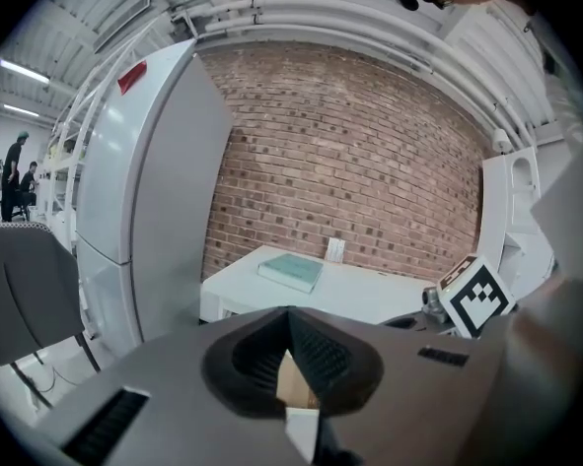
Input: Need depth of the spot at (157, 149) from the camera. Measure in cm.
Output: About 34.7 cm.
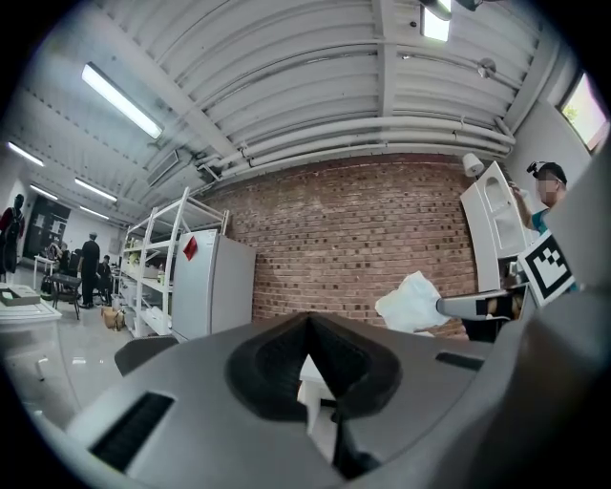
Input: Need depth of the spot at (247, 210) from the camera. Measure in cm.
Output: About 165.4 cm.
